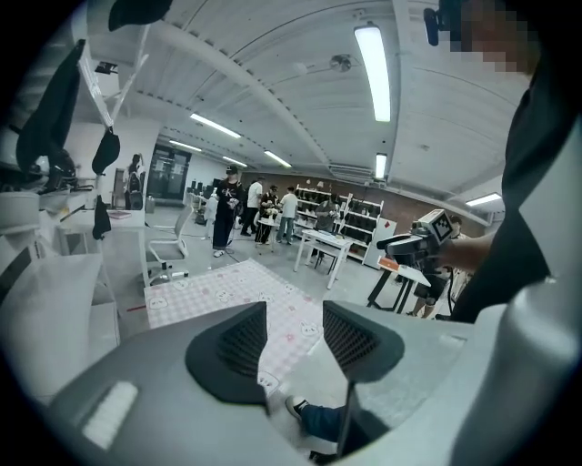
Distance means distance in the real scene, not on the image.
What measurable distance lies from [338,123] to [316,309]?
9.223 ft

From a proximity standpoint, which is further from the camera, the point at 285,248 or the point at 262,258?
the point at 285,248

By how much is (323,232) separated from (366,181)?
2.444 metres

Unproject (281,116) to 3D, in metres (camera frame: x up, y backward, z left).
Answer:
(2.078, -1.947, 0.196)

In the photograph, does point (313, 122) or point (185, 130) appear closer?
point (313, 122)

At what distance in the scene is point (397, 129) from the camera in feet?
4.447

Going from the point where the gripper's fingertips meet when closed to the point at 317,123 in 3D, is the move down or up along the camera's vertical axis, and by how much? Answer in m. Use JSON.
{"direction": "up", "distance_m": 2.170}

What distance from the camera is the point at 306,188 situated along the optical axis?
4.437 meters

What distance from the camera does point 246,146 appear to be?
12.951 ft

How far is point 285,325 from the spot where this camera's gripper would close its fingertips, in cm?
51.5

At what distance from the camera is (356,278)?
2.696 m

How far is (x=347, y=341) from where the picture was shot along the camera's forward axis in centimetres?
6.8

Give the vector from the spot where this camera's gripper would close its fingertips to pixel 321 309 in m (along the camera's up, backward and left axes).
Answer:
(-0.333, -0.536, -0.140)

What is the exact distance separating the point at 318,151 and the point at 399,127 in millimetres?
2121

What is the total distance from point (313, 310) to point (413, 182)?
4335 mm

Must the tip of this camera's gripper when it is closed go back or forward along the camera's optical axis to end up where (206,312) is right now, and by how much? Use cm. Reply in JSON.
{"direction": "forward", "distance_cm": 33.9}

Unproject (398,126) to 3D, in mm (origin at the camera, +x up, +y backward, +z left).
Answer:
(1487, -1287, -1447)

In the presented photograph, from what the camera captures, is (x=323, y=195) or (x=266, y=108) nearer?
(x=266, y=108)

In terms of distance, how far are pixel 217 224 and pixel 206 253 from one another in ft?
1.770

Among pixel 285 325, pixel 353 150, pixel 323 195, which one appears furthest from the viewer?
pixel 323 195

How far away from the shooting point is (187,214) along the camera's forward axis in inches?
45.86

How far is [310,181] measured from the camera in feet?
14.523

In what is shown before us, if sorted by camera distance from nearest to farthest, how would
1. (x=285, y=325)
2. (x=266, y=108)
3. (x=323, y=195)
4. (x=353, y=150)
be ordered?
(x=285, y=325), (x=266, y=108), (x=353, y=150), (x=323, y=195)

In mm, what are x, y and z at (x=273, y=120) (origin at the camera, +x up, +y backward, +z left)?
(2369, -2340, 401)

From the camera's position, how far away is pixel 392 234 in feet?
10.394

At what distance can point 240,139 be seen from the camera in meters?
3.467

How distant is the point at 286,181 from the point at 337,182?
1.813m
